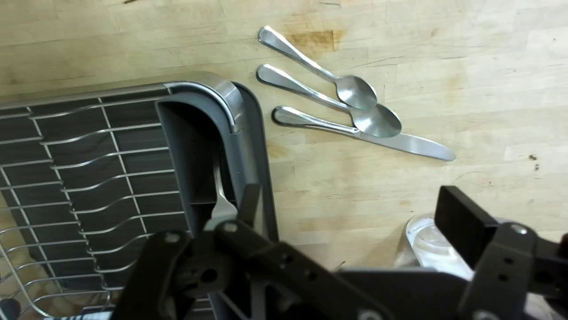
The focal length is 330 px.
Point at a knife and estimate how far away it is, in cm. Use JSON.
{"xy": [405, 142], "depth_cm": 43.2}
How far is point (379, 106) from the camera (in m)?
0.41
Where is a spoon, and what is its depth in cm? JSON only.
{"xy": [375, 120], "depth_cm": 42.1}
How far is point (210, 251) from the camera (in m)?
0.11
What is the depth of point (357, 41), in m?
0.39
